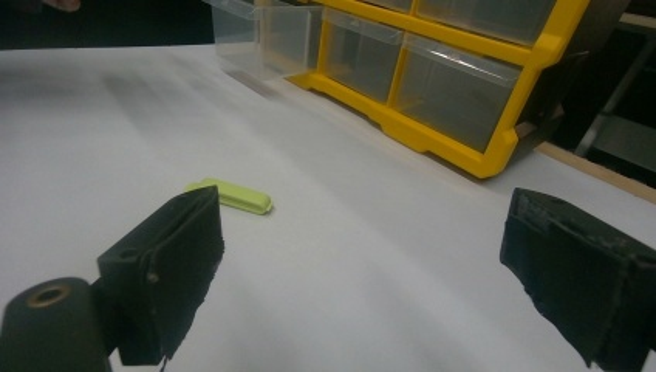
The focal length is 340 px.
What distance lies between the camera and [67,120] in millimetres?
313

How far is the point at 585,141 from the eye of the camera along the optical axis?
1.377 metres

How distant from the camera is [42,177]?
243 mm

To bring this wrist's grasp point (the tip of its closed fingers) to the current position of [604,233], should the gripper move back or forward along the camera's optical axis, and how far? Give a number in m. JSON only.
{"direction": "back", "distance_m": 0.045}

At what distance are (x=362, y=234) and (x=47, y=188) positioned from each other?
0.225 m

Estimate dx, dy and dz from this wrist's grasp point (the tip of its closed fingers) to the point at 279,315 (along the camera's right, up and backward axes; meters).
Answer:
(-0.034, -0.062, -0.066)

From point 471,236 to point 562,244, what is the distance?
0.626 ft

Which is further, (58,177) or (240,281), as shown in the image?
(58,177)

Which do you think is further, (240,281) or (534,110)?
(534,110)

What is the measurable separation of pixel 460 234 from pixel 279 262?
13.8 centimetres

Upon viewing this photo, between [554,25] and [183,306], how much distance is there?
0.951 ft

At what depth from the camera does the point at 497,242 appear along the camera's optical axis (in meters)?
0.251

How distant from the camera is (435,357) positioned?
170mm

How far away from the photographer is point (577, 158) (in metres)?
0.393

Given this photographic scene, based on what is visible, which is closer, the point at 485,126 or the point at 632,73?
the point at 485,126

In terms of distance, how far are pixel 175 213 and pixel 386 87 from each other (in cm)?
33.2

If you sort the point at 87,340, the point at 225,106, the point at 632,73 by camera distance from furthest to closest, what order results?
the point at 632,73 → the point at 225,106 → the point at 87,340

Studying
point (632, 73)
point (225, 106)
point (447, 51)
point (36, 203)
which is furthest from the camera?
point (632, 73)

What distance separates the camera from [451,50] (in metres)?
0.298

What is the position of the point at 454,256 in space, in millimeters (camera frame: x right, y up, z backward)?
(88, -49, -232)

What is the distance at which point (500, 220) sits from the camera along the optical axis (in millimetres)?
274

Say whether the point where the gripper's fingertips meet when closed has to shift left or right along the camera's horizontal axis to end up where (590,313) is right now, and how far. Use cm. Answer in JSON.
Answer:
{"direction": "right", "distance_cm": 4.3}

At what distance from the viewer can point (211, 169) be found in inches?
10.99

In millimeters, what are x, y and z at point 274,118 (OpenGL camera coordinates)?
(-59, 74, -375)

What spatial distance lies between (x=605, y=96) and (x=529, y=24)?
148.1 cm

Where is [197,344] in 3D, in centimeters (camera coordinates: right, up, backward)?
(-6.2, -7.6, -16.0)

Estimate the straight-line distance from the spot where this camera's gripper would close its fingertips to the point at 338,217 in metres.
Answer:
0.139
